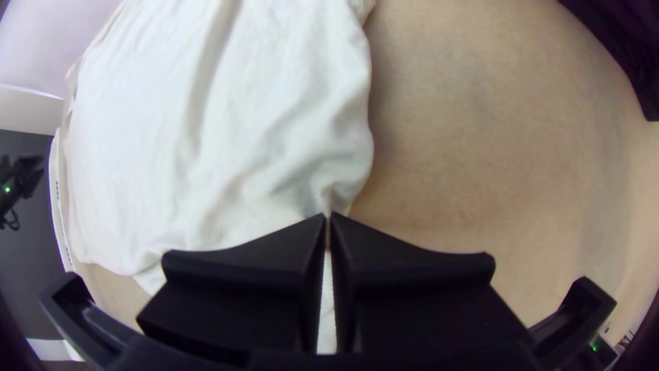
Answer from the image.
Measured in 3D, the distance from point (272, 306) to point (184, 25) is 0.23 m.
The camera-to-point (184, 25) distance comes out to 0.16 m.
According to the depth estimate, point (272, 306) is 0.04 m from the camera.
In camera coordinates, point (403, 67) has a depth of 0.11 m.
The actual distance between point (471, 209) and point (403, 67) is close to 0.08 m.
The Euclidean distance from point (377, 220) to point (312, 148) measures 0.05 m.
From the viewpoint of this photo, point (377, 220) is 0.11 m away.
